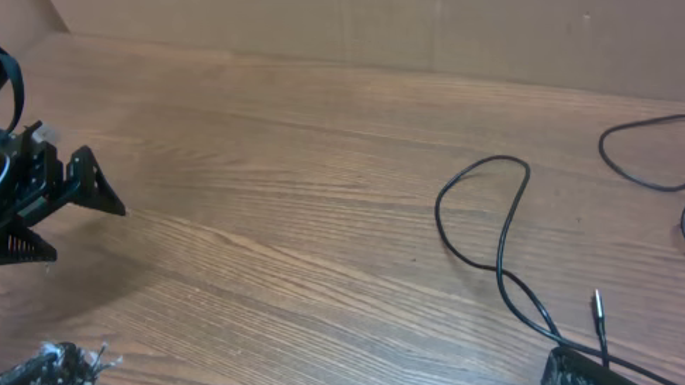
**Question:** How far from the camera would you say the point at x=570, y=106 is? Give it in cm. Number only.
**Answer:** 65.7

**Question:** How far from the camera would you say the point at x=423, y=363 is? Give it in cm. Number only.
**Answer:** 45.0

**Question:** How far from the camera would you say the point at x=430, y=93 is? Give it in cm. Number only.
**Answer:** 71.1

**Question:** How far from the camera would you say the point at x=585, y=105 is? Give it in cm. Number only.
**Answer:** 65.5

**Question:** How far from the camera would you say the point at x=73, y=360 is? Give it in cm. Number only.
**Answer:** 8.5

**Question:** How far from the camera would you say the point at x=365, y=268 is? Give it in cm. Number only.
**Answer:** 52.6

